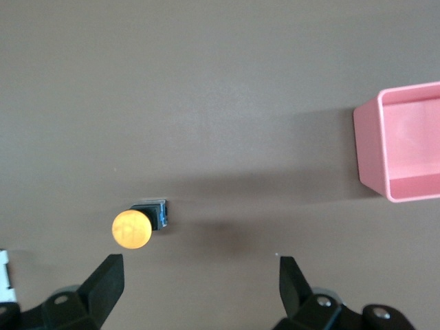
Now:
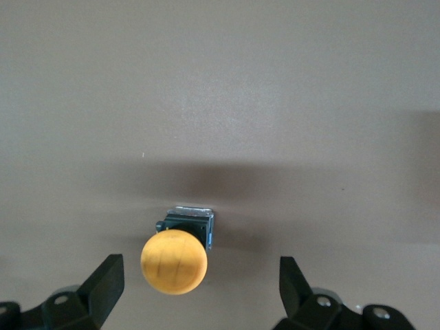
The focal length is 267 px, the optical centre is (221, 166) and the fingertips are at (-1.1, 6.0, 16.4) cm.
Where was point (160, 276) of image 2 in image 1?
[124, 238]
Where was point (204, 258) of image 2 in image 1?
[148, 224]
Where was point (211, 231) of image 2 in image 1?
[162, 212]
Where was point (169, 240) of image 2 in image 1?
[126, 216]
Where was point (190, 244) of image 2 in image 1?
[139, 217]
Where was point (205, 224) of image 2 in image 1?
[156, 208]
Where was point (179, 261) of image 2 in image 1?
[134, 227]
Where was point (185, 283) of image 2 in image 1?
[139, 240]
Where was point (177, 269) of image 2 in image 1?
[133, 232]
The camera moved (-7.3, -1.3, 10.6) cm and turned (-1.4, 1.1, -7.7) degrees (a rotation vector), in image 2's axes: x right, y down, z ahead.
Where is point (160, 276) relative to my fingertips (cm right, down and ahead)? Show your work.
In image 1: (124, 238)
Lens distortion: small
Without the rotation = (124, 238) rotated by (1.4, -1.1, 7.7) degrees = (110, 218)
Disparity in y = 218 − 276 = -58 px
Pixels from centre = 218 − 166 = 52 px
Depth = (focal length × move down − pixels from centre × move ahead) ÷ disparity = (267 × (-1.3) − 52 × 10.6) ÷ (-58) = (-347.1 − 551.2) ÷ (-58) = -898.3 ÷ (-58) = 15.5 cm
Right of the camera = (x − centre x) × depth ÷ focal length = (160 − 221) × 15.5 ÷ 267 = -3.5 cm
Down from the camera = (y − centre y) × depth ÷ focal length = (276 − 166) × 15.5 ÷ 267 = 6.4 cm
From the fingertips = (right, down, depth) − fingertips = (-3.5, 6.4, 15.5) − (-1.1, 6.0, 16.4) = (-2.4, 0.4, -0.9) cm
Between the fingers? maybe
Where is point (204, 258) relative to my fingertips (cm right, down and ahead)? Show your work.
In image 1: (148, 224)
Lens distortion: small
Without the rotation = (148, 224) rotated by (1.4, -1.1, 7.7) degrees = (136, 207)
Disparity in x = 136 − 204 = -68 px
Pixels from centre = 136 − 221 = -85 px
Depth = (focal length × move right − pixels from centre × move ahead) ÷ disparity = (267 × (-7.3) − (-85) × 10.6) ÷ (-68) = (-1949.1 − (-901)) ÷ (-68) = -1048.1 ÷ (-68) = 15.4 cm
Right of the camera = (x − centre x) × depth ÷ focal length = (204 − 221) × 15.4 ÷ 267 = -1.0 cm
Down from the camera = (y − centre y) × depth ÷ focal length = (258 − 166) × 15.4 ÷ 267 = 5.3 cm
From the fingertips = (right, down, depth) − fingertips = (-1.0, 5.3, 15.4) − (-1.1, 6.0, 16.4) = (0.1, -0.7, -1.0) cm
Between the fingers? yes
